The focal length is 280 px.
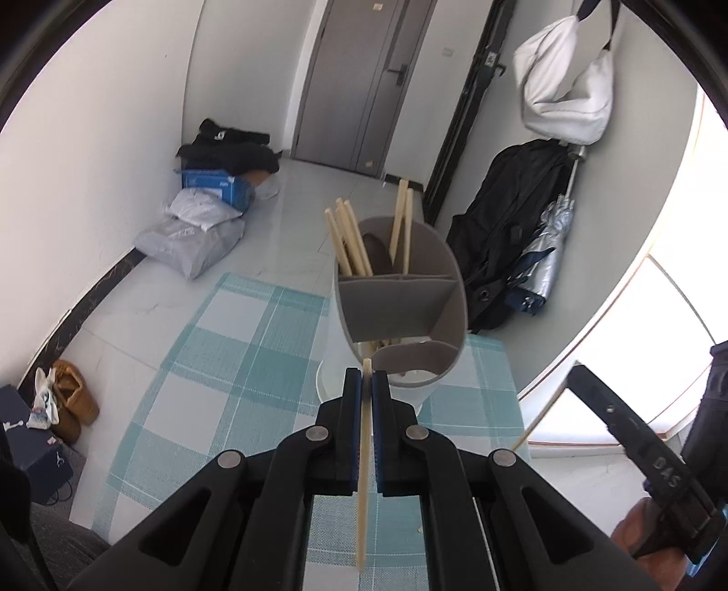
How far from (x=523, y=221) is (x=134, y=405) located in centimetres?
101.0

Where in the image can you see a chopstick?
(362, 477)

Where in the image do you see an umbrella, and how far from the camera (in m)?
(546, 245), 0.393 m

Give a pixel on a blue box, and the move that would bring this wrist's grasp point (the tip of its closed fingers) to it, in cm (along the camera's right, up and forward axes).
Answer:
[213,183], offset (-68.1, 61.2, 92.4)

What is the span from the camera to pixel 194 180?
1.024m

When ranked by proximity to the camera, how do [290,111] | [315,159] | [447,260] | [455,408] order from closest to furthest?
[447,260] → [455,408] → [290,111] → [315,159]

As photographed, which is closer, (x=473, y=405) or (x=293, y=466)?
(x=293, y=466)

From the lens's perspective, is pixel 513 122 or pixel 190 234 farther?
pixel 190 234

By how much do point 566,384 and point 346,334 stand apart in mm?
153

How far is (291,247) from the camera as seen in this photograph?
4.045ft

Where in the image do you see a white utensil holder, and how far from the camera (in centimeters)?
(404, 291), 22.5 centimeters

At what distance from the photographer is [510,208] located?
41.4 cm

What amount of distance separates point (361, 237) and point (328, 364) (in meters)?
0.112

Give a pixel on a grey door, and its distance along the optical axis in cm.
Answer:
[364, 82], 175.9 cm

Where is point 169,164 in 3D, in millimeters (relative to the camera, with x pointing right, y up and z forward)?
(-842, 638, 884)

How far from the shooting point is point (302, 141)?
7.172 ft

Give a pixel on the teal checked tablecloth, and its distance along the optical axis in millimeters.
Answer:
(218, 363), 279 millimeters

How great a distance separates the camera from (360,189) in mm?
2031

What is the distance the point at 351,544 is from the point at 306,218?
1.505 metres

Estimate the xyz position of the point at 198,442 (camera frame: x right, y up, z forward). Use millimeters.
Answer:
(-155, -124, 210)

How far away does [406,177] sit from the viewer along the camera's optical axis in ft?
7.567

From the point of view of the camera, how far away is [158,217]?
95.5 cm

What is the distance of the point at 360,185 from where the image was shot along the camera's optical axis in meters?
2.103
